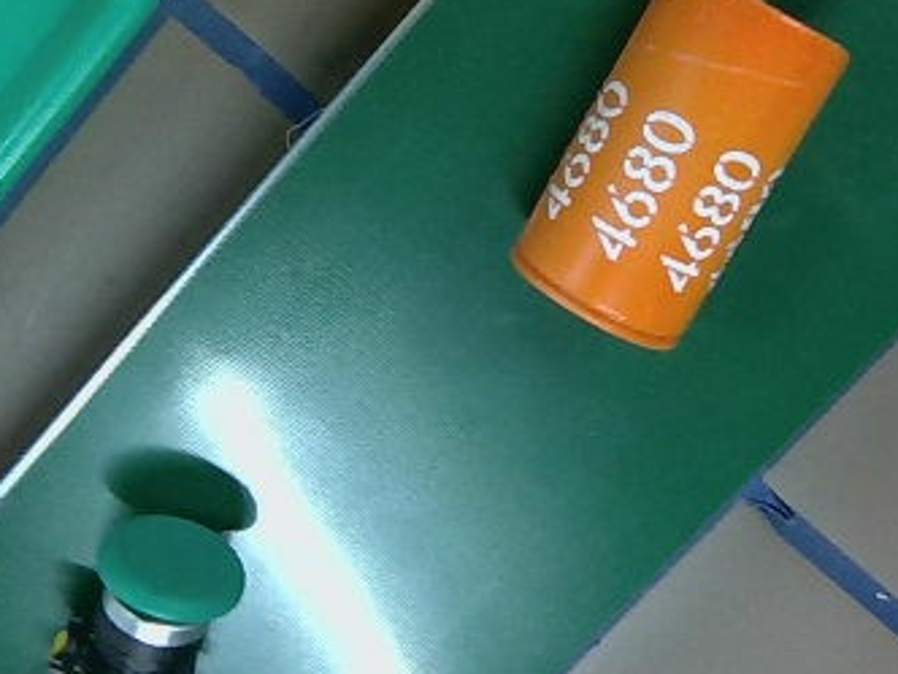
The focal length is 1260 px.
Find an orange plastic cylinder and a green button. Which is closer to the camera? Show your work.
Orange plastic cylinder: at (712, 96), depth ≈ 27.6 cm
Green button: at (171, 569), depth ≈ 32.9 cm
Comparison: 27.6 < 32.9
Answer: orange plastic cylinder
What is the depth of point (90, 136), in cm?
37.6
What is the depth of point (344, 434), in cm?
33.3
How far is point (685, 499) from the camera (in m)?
0.343
